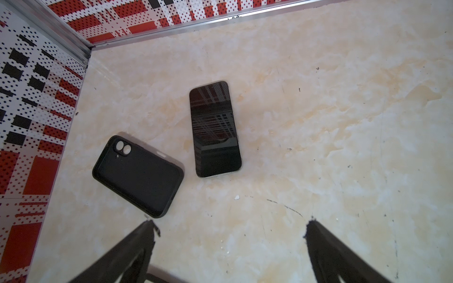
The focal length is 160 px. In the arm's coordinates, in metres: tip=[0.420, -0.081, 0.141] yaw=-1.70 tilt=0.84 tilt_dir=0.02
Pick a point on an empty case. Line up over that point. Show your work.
Empty case: at (137, 176)
Going straight down, the gripper lands at: (244, 217)
Gap right in the picture ≈ -0.169 m
Gap up in the picture ≈ 0.057 m
Picture right, in the arm's axes = (cos(yaw), sin(yaw)) = (cos(-1.70), sin(-1.70)) = (-0.129, -0.992)
Picture up, in the arm's axes = (-sin(yaw), cos(yaw)) = (0.992, -0.129)
Move = gap right × picture right + gap up × picture up = -0.169 × (-0.129, -0.992) + 0.057 × (0.992, -0.129) = (0.078, 0.160) m
New position = tip + move = (0.420, -0.081) + (0.078, 0.160) = (0.498, 0.079) m
Distance to move = √(0.078² + 0.160²) = 0.178 m
Already lined up (within 0.02 m)? 0.178 ≥ 0.02, so no
